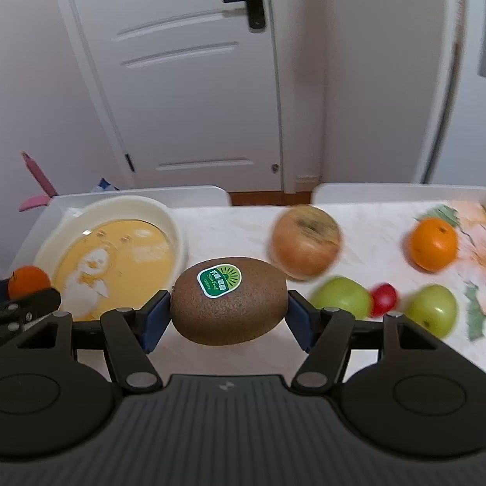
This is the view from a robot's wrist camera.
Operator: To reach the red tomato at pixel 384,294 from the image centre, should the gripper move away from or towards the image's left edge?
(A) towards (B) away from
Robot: (B)
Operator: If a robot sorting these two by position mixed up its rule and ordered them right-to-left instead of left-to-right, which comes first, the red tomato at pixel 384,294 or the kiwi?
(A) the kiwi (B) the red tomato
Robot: (B)
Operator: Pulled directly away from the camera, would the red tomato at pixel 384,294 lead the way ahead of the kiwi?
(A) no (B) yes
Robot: (B)
